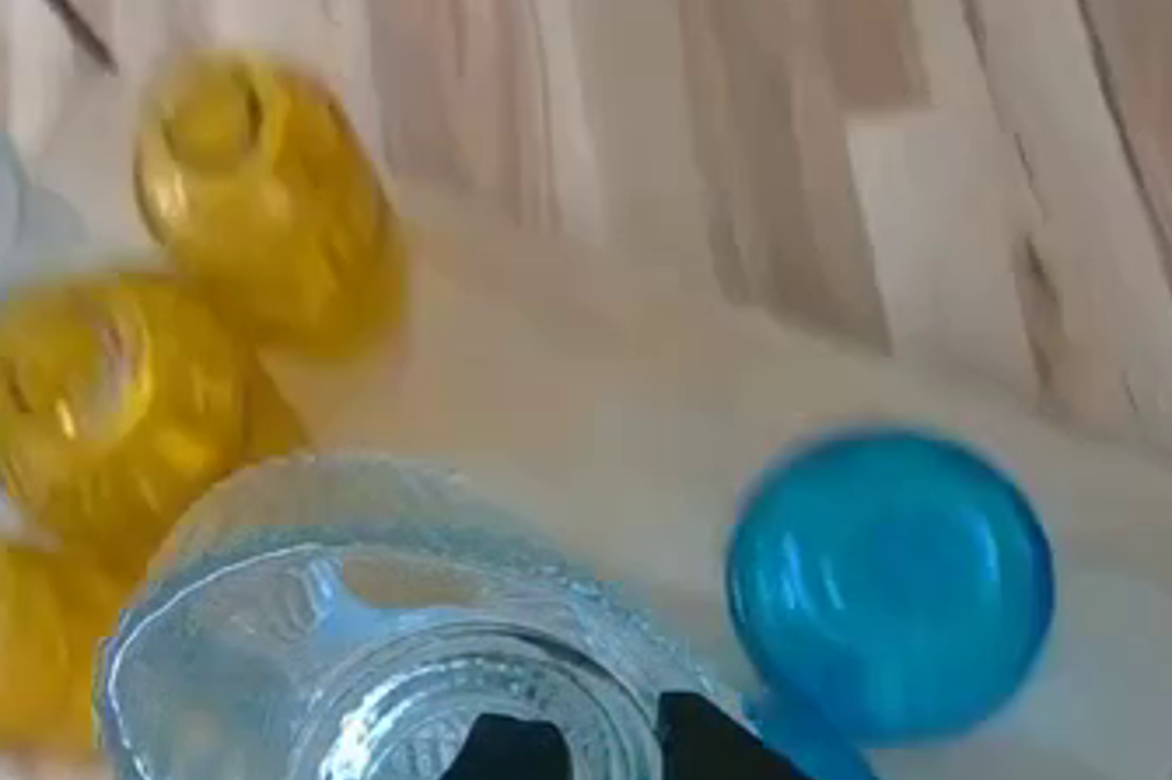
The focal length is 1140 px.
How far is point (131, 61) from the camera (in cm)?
44.2
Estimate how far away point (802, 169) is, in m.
0.399
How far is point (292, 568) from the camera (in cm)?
11.7
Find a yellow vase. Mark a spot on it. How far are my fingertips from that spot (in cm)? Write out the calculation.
Where the fingertips would meet: at (622, 746), depth ≈ 11.0 cm
Yellow vase: at (267, 208), depth ≈ 27.8 cm
Ahead = object depth - fingertip depth = 27.8 - 11.0 = 16.8 cm
Right of the fingertips ≈ -7.2 cm
Down from the fingertips ≈ -10.3 cm
Straight-line distance = √(ahead² + right² + down²) = √(16.8² + (-7.2)² + (-10.3)²) = 21.0 cm
